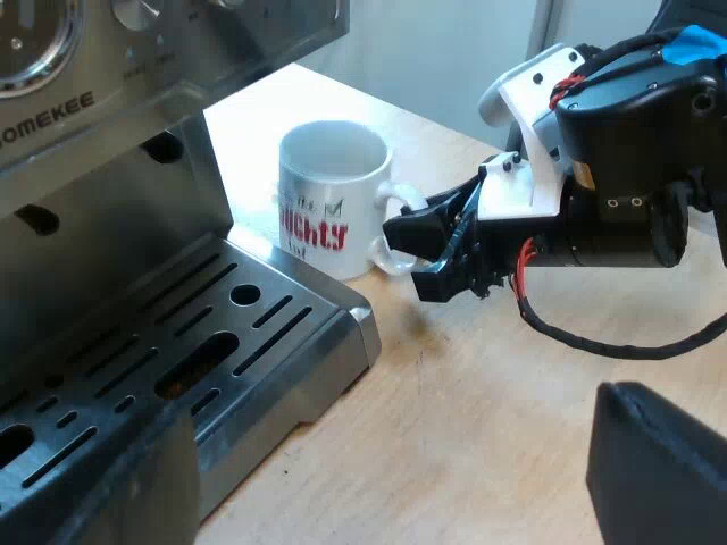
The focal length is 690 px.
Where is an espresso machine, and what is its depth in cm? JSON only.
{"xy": [102, 136], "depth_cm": 22.9}
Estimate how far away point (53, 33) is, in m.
0.200
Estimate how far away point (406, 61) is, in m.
1.501
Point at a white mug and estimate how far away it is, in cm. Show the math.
Position in the image: (329, 199)
Opposite edges: (277, 200), (406, 200)
Size in pixels = 406 - 277 = 129 px
True size ≈ 9.1 cm
Distance = focal length · true size / size in pixels = 690 · 9.1 / 129 = 48.7 cm
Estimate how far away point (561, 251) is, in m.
0.379
